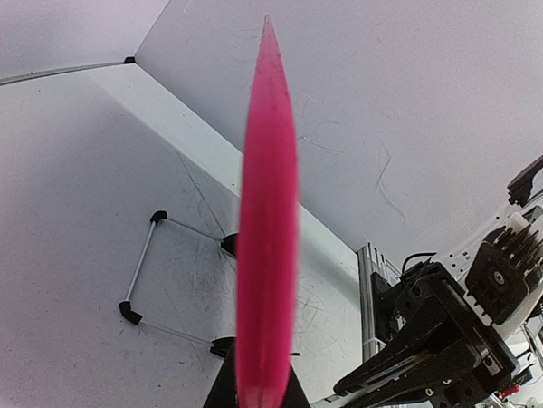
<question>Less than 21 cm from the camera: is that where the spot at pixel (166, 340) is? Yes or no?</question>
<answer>No</answer>
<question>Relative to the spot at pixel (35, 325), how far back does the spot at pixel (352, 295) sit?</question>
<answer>39.4 cm</answer>
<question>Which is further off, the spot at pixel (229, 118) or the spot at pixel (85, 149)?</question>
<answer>The spot at pixel (229, 118)</answer>
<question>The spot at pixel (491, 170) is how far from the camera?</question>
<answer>60.9 cm</answer>
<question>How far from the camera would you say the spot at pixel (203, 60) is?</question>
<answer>63.6 cm</answer>
